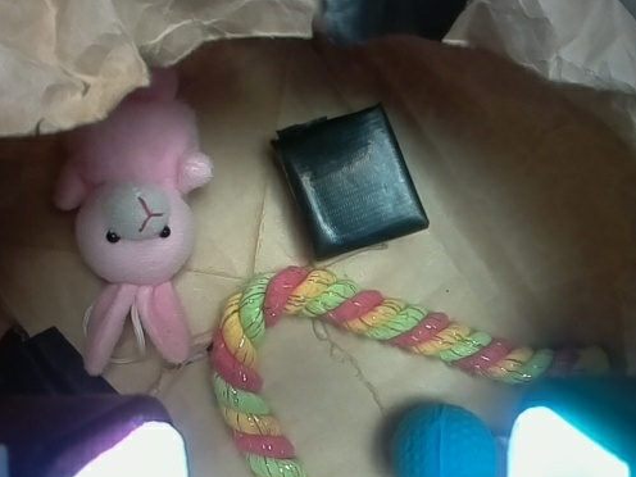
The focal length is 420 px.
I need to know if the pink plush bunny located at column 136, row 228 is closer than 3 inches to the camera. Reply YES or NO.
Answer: NO
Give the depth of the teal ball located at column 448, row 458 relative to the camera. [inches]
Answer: 5.7 inches
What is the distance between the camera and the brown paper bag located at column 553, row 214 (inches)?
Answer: 6.3 inches
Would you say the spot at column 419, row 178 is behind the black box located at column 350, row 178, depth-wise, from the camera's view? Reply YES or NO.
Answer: YES
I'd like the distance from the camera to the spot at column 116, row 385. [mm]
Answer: 153 millimeters
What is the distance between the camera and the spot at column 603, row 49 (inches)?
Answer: 3.6 inches
